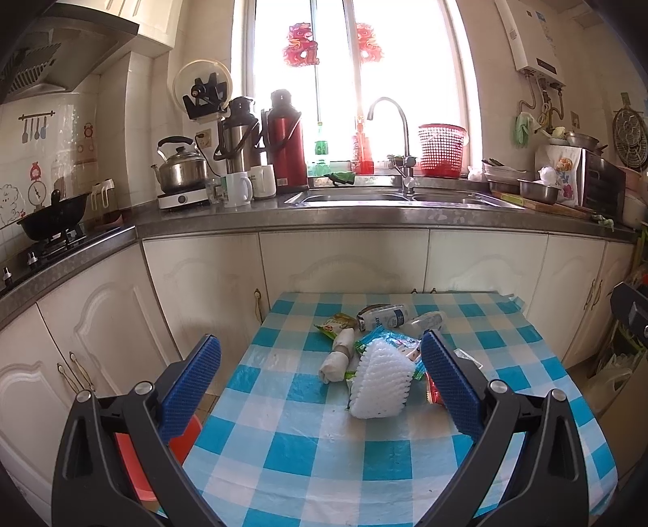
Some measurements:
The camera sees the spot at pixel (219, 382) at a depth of 0.83 m.
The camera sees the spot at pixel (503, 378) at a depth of 0.29 m.
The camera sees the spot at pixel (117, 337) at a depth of 0.52 m.
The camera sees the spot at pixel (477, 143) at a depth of 0.89 m.
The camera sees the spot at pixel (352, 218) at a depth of 0.52 m.
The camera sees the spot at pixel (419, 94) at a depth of 0.92 m.
